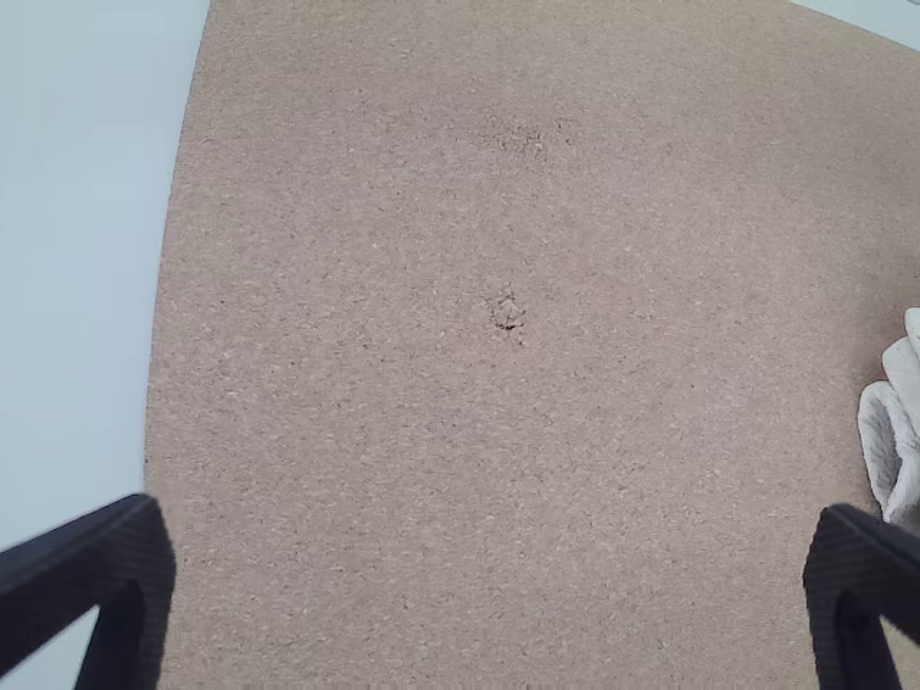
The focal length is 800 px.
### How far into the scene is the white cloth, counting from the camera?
11.0in

